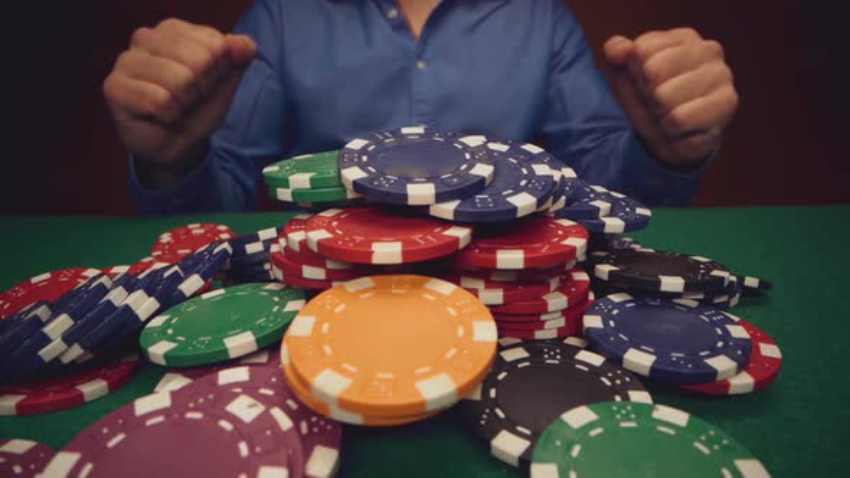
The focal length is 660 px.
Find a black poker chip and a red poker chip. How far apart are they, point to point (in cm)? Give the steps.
Black poker chip: pixel (540, 392), depth: about 13.8 cm
Red poker chip: pixel (382, 236), depth: about 15.0 cm
Offset across the image: about 4.7 cm
Depth offset = 15.0 - 13.8 = 1.2 cm
Total distance = sqrt(offset across the image^2 + depth offset^2) = sqrt(4.7^2 + 1.2^2) = 4.9 cm
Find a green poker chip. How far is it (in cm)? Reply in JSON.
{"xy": [221, 324], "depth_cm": 15.2}
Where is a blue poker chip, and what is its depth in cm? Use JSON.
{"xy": [667, 339], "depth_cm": 15.2}
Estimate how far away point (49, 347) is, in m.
0.142
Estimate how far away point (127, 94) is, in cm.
19.3
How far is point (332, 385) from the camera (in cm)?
11.9
